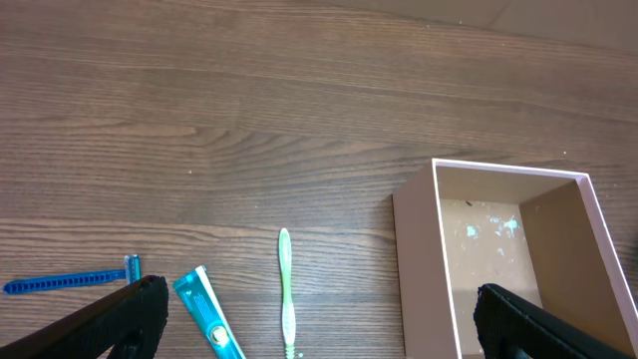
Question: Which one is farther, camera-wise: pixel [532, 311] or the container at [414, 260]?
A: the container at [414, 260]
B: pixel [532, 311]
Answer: A

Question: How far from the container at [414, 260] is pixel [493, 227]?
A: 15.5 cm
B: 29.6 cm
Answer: A

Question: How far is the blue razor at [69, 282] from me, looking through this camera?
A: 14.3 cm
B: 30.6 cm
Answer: B

